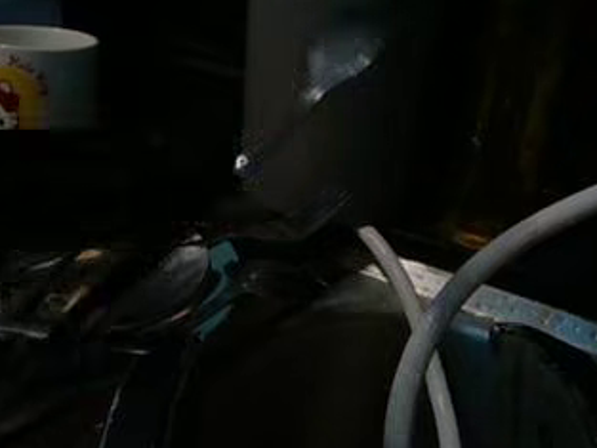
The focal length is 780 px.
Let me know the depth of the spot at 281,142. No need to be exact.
Roughly 19 inches from the viewpoint.

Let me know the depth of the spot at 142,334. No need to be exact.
Roughly 12 inches from the viewpoint.

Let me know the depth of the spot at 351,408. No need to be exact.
Roughly 18 inches from the viewpoint.

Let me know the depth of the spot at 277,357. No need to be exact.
Roughly 17 inches from the viewpoint.

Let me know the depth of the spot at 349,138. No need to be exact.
Roughly 18 inches from the viewpoint.

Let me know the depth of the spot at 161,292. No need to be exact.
Roughly 13 inches from the viewpoint.

